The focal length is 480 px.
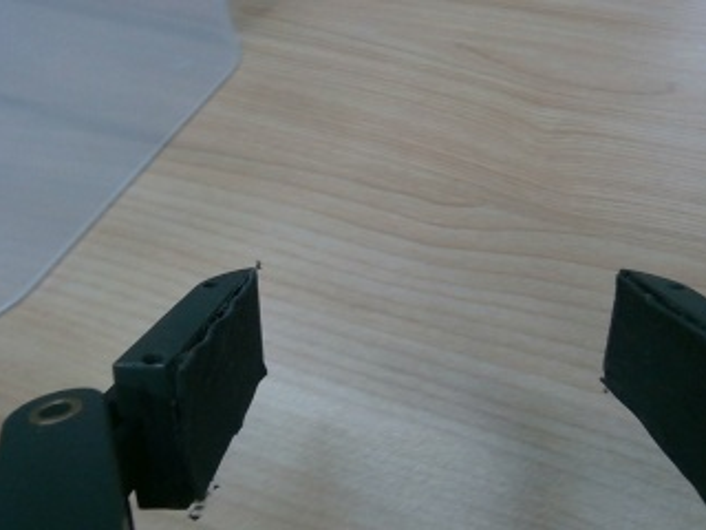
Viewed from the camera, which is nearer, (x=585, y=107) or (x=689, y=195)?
(x=689, y=195)

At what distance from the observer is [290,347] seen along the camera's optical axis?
0.475 ft

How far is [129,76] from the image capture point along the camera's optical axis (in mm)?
230

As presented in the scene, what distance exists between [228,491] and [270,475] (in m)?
0.011

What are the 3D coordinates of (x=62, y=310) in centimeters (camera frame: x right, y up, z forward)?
(-9.2, -1.4, 16.0)

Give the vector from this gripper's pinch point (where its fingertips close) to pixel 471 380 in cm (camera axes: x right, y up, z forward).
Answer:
(1.6, -2.6, 2.3)

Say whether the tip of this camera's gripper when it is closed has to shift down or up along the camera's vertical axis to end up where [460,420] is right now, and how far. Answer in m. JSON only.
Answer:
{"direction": "down", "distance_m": 0.036}

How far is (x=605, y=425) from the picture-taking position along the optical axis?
0.405ft

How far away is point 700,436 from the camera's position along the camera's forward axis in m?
0.069

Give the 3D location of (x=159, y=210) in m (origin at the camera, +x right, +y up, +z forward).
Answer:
(-0.070, 0.020, 0.180)

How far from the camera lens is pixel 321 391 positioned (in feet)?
0.448

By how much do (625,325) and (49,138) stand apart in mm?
225

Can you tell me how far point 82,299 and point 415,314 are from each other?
10.8cm

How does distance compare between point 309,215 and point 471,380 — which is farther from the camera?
point 309,215

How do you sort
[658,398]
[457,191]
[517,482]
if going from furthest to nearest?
[457,191], [517,482], [658,398]

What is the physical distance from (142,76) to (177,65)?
0.054 ft

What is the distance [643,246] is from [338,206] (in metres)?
0.105

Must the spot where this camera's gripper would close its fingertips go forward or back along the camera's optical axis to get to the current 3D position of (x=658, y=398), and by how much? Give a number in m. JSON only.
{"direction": "back", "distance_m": 0.033}

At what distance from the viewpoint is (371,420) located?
5.13 inches

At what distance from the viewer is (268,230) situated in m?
0.171

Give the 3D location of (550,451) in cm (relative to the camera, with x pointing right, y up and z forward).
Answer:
(5.2, -4.9, 12.2)

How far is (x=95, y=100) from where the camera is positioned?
222 millimetres

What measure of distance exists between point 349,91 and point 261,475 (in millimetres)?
157

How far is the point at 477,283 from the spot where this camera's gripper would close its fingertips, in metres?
0.046

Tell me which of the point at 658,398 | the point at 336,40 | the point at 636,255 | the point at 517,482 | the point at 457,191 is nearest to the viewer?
the point at 658,398

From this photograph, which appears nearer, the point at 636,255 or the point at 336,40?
the point at 636,255

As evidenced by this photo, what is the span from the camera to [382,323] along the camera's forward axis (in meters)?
0.146
